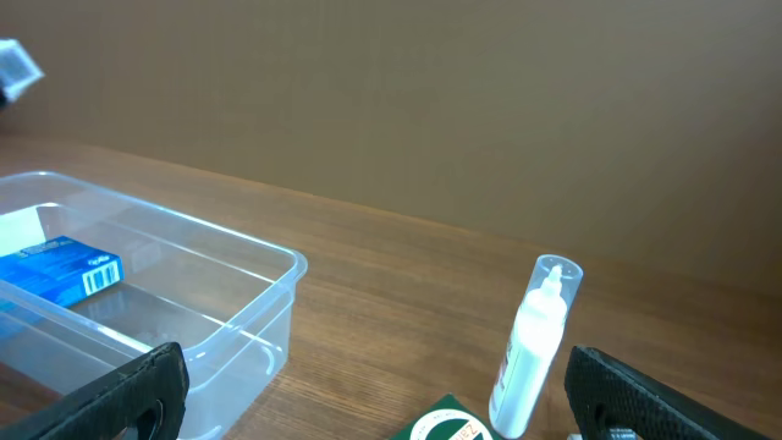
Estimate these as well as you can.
How far is the container at [204, 293] laterally from where the fingertips are (cm)? A rough figure will do.
=> 17 left
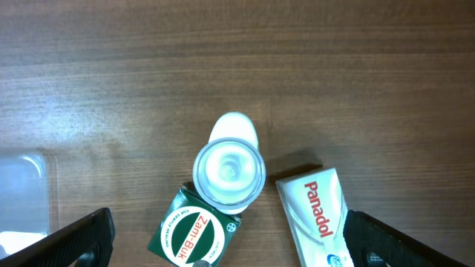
How far is the green Zam-Buk ointment box at [195, 232] laterally from where the fingertips are (cm)? A rough figure will do.
=> 3 left
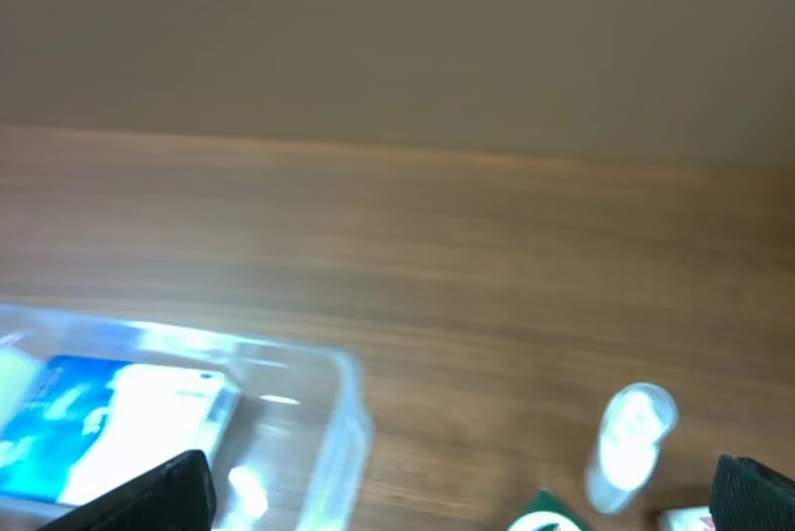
How far is the container at [294, 448] laterally from where the fingertips are (cm)? A rough figure will do.
=> 15 left
